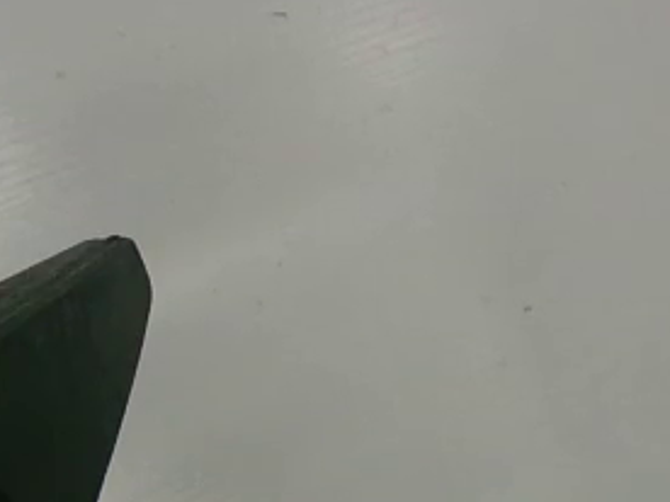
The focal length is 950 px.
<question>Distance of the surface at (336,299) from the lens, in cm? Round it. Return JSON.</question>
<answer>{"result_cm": 39}</answer>
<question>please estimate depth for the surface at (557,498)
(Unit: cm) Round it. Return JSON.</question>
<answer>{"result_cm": 43}</answer>
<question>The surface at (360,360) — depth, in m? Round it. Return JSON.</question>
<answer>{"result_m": 0.40}</answer>
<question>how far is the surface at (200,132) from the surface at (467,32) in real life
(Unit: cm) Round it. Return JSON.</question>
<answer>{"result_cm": 13}</answer>
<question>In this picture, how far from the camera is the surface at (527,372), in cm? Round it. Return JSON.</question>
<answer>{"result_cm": 43}</answer>
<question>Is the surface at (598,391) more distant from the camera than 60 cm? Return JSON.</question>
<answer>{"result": false}</answer>
